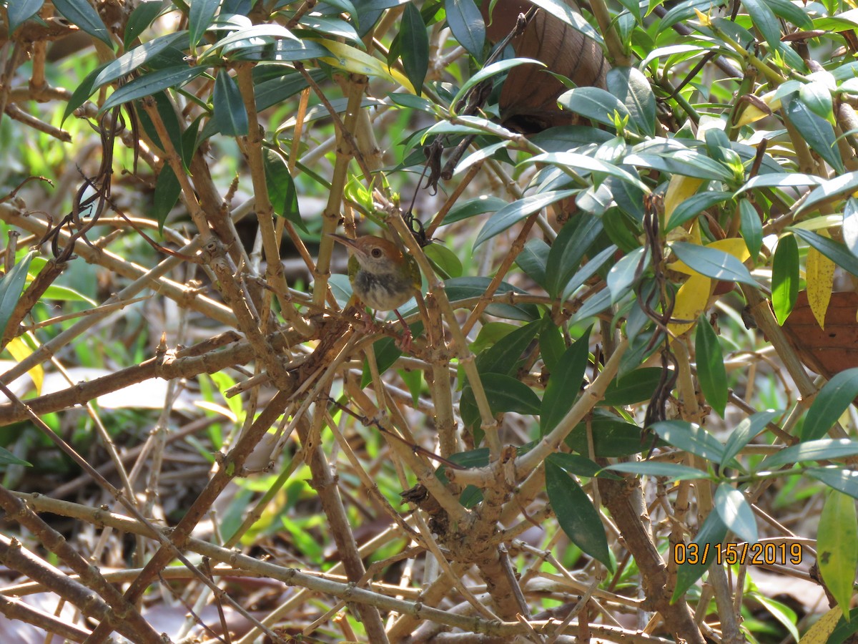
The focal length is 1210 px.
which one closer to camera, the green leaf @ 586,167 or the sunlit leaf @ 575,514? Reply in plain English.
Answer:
Out of the green leaf @ 586,167 and the sunlit leaf @ 575,514, closest to the camera is the green leaf.
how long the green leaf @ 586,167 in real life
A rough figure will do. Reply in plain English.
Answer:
From one end to the other, the green leaf @ 586,167 is roughly 7 cm.
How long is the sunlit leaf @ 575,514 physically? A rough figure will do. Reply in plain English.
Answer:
Measured end to end, the sunlit leaf @ 575,514 is approximately 9 cm.
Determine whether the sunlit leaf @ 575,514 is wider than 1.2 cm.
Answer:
Yes.
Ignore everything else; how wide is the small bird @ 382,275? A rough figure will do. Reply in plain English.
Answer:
A gripper closing on the small bird @ 382,275 needs an opening of about 5 cm.
